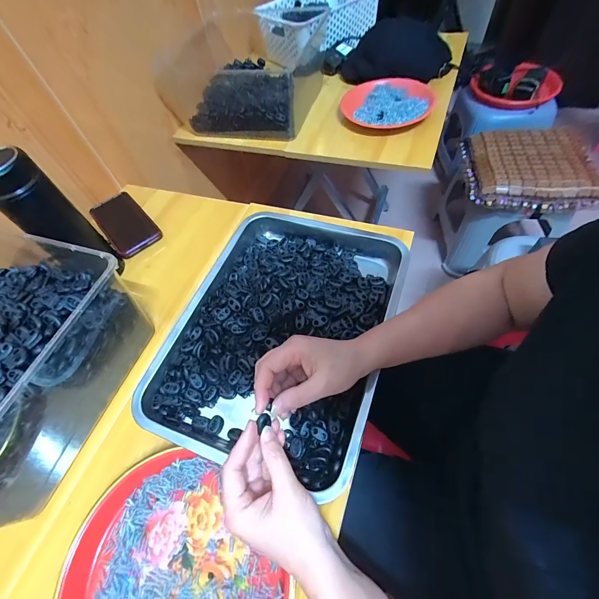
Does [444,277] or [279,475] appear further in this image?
[444,277]

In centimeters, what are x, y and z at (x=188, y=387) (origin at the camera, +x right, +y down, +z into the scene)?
(-14.2, 11.2, 40.2)

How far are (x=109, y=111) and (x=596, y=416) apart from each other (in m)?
0.98

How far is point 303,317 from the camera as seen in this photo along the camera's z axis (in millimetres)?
414

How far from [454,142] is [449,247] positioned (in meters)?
1.08

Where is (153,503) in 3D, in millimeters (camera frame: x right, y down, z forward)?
(-161, 225, 346)

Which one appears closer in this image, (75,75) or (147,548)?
(147,548)

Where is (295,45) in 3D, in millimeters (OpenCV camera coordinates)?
(-16, -944, 1173)

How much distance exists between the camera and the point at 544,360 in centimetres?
30.3

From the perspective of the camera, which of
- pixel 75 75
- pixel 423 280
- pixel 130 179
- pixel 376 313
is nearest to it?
pixel 376 313

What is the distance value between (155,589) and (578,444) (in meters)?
0.42

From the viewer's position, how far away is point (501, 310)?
374 millimetres

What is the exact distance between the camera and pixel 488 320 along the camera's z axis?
374mm

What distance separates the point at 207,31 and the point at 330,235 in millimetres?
907

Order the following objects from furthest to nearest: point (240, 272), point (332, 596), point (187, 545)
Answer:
point (240, 272)
point (187, 545)
point (332, 596)

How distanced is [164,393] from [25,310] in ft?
0.60

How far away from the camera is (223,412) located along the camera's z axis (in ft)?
1.31

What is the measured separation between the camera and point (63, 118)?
608mm

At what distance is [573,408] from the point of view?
28.7 cm

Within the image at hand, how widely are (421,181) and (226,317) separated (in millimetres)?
1306

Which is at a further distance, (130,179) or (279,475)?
(130,179)

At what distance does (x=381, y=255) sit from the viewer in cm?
49.8

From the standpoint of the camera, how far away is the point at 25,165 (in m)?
0.41
